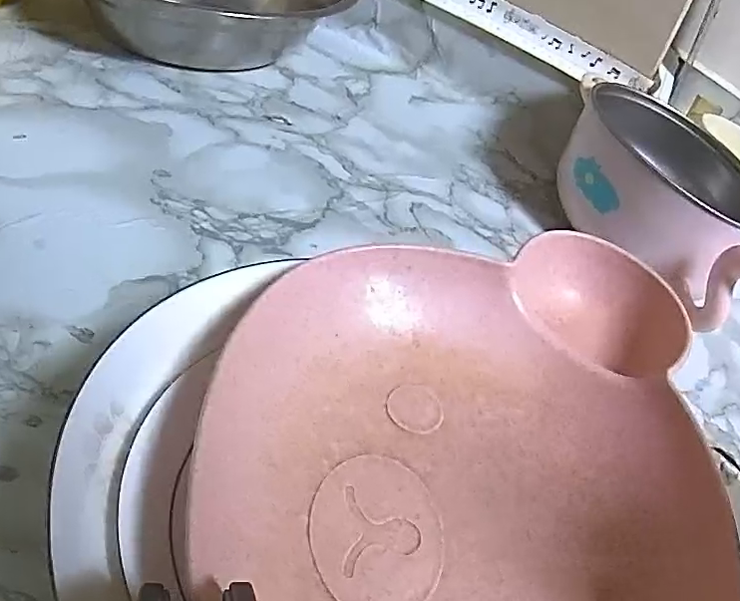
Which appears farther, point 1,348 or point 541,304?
point 541,304

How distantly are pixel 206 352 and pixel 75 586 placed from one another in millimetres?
80

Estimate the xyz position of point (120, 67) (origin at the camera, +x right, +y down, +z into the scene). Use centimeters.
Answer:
(-13.3, -13.5, 39.2)

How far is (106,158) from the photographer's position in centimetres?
32.5

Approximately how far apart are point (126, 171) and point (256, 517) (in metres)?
0.203

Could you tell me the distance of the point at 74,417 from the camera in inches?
7.15

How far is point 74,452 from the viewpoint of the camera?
17.4 cm

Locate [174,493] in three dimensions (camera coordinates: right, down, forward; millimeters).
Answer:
(-47, 46, 172)

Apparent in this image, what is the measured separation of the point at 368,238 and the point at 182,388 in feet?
0.534

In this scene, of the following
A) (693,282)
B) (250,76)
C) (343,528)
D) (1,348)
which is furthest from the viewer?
(250,76)

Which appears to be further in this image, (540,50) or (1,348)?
(540,50)

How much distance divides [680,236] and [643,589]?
0.664 feet

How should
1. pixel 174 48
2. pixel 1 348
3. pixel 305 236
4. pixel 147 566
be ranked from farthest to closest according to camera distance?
pixel 174 48 → pixel 305 236 → pixel 1 348 → pixel 147 566

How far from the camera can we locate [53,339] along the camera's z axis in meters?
0.243

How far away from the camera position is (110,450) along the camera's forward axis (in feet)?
0.586

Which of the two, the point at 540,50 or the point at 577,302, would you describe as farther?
the point at 540,50

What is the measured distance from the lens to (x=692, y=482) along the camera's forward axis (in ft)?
0.694

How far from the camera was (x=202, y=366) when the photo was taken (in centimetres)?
20.5

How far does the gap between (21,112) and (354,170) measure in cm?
16.9

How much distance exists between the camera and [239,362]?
0.198m

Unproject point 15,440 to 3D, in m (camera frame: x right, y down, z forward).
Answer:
(-0.109, 0.042, 0.211)

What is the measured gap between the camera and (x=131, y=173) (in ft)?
1.061

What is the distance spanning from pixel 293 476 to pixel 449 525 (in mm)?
48
